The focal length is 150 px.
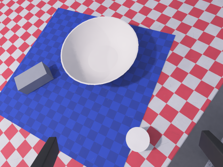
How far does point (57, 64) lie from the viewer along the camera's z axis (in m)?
0.429

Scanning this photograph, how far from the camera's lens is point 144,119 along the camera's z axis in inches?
13.20

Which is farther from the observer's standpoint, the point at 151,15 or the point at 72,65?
the point at 151,15

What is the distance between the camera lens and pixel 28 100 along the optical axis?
40.5 centimetres

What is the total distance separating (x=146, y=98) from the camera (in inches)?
13.75

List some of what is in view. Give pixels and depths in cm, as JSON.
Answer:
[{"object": "block", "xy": [33, 78], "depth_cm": 38.6}, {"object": "cap", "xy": [137, 139], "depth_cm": 29.4}, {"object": "bowl", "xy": [99, 50], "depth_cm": 41.5}]

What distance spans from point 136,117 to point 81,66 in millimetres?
186

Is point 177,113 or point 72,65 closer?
point 177,113

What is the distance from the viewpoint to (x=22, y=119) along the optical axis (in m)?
0.388

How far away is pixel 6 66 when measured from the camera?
1.517ft

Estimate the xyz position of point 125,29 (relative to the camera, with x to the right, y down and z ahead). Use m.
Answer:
(0.035, -0.134, 0.379)

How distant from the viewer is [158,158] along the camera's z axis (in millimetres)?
304

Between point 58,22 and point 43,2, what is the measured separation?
124 mm

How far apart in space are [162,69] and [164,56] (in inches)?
1.38

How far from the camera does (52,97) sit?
15.54 inches

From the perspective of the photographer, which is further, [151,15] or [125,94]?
[151,15]

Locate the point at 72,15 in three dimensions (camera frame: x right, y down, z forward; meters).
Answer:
(-0.122, -0.215, 0.487)

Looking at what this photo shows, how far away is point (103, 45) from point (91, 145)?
9.98 inches
